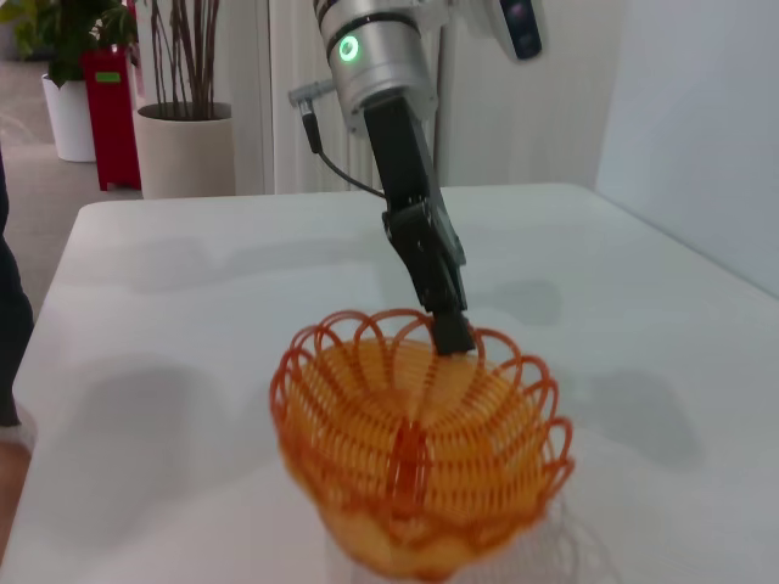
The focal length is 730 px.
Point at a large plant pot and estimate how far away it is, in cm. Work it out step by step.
Position in the image: (68, 106)
Endpoints: (64, 84), (75, 161)
Apparent size = √((75 − 64)² + (161 − 84)²) = 78 px
Actual size ≈ 35.1 cm
Distance = focal length × actual size ÷ apparent size = 730 × 35.1 ÷ 78 = 328.5 cm
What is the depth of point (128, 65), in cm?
297.7
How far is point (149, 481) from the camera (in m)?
0.385
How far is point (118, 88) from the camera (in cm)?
300.2
